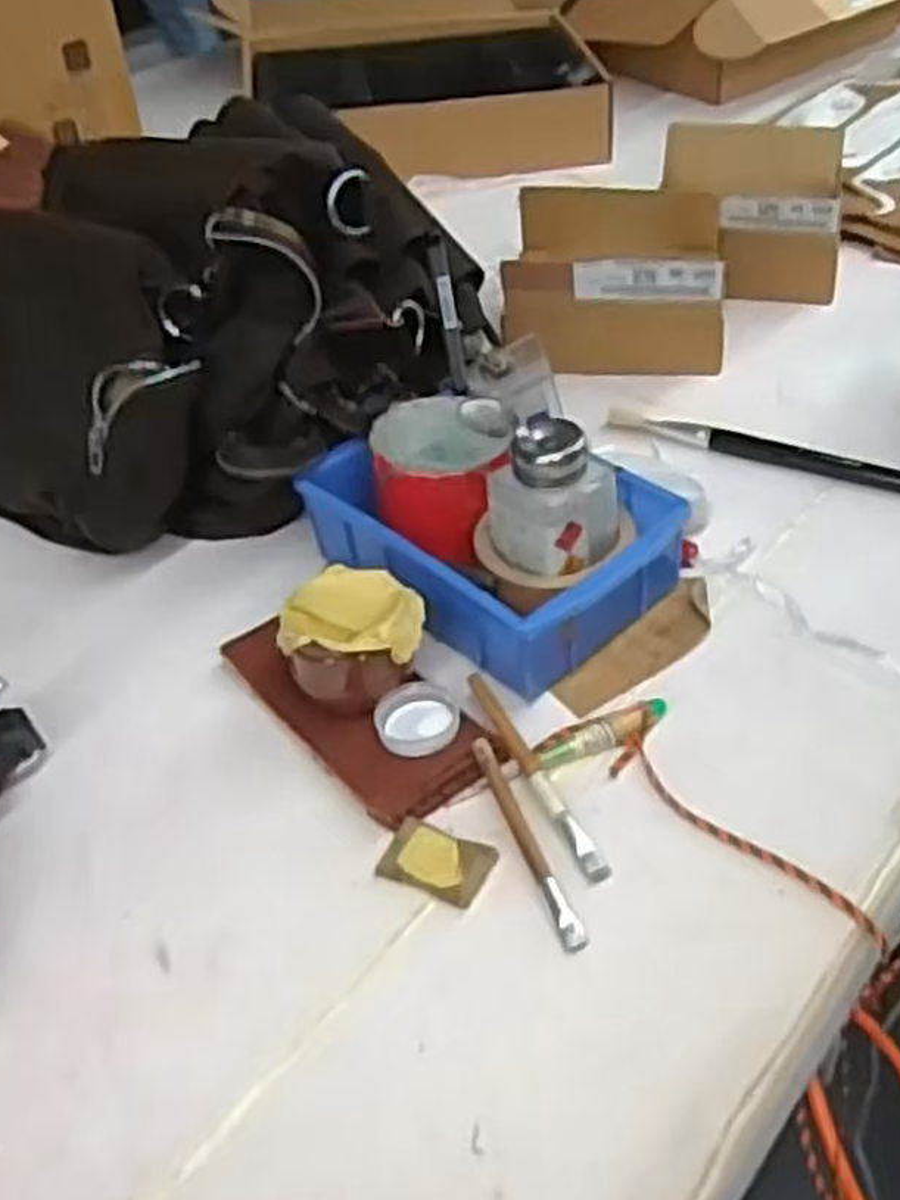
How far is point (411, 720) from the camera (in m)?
0.532
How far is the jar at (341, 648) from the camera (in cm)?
54.9
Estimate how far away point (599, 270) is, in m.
0.768
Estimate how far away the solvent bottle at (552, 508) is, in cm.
57.7
